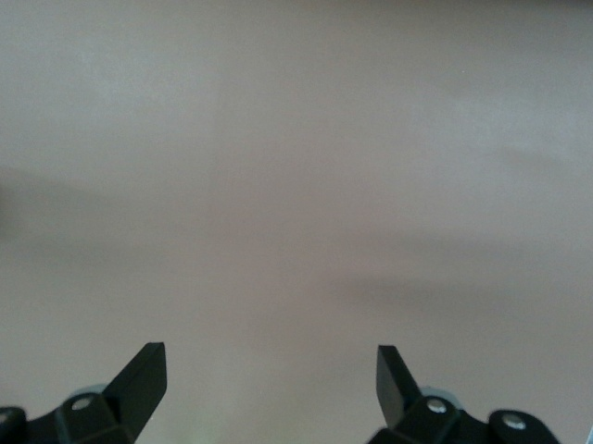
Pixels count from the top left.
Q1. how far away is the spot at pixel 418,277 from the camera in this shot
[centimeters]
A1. 59.3 centimeters

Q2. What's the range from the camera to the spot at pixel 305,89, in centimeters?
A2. 52.5 centimeters

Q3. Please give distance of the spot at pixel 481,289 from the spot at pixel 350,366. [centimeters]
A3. 25.9 centimeters

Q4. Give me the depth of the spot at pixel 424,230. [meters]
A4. 0.576 meters

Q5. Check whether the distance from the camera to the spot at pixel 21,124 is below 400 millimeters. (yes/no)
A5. No

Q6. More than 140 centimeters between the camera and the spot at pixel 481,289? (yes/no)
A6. No

